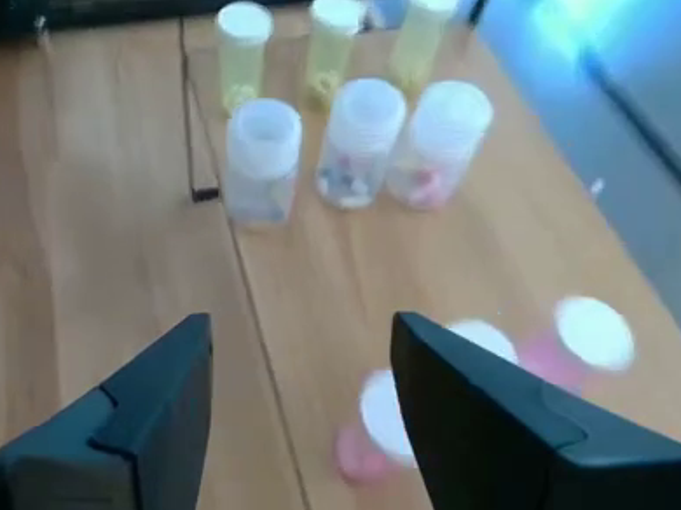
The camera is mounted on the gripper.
Input: What would you say the width of the bottle at [449, 123] is?
Output: 4.8 centimetres
Input: what depth is the bottle at [449, 123] at
Output: 34.3 centimetres
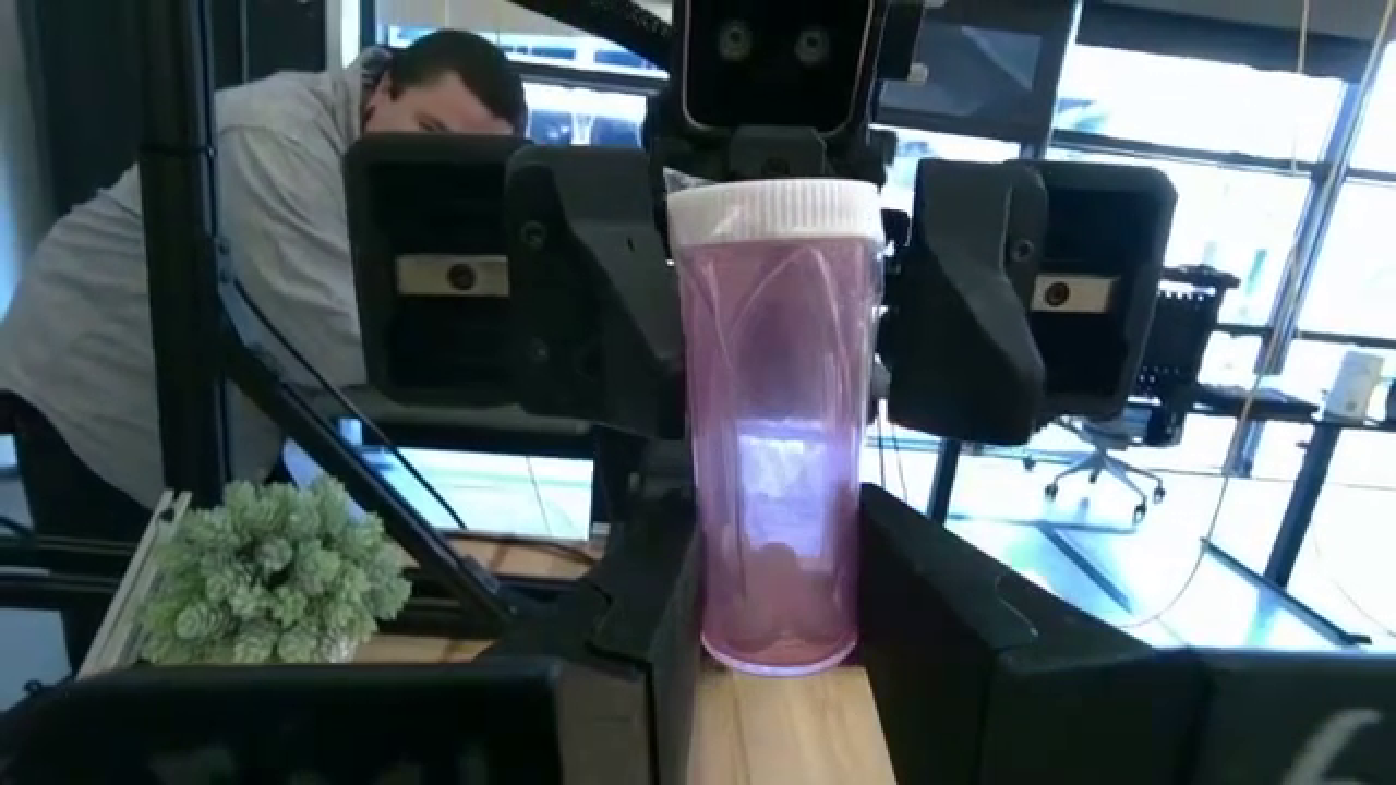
Input: What would you say the width of the pink bottle at [777, 238] is?
Output: 2.3 centimetres
Input: what depth is the pink bottle at [777, 238] at
Output: 8.6 centimetres
